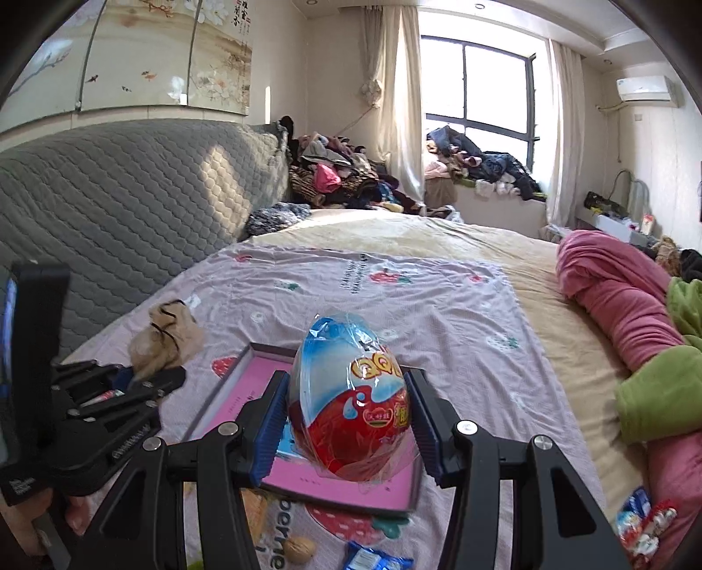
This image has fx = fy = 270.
**Depth reading at the tray located at (228, 395)? I need it in cm.**
38.3

**How far away from the viewer does the surface at (333, 203) sit? I need it in cm.**
171.0

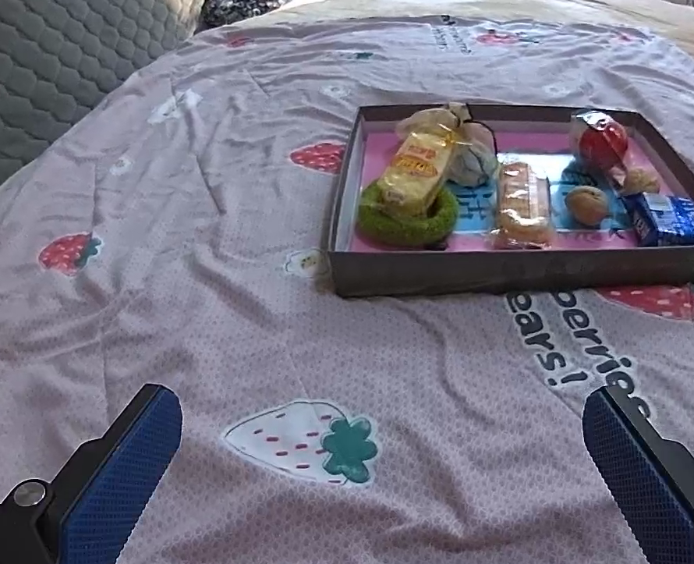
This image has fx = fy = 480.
**Depth reading at the blue packet located at (667, 221)? I need it in cm.**
29.7

**How far away from the viewer does the red ball located at (603, 142) sit? I need it in cm.**
35.5

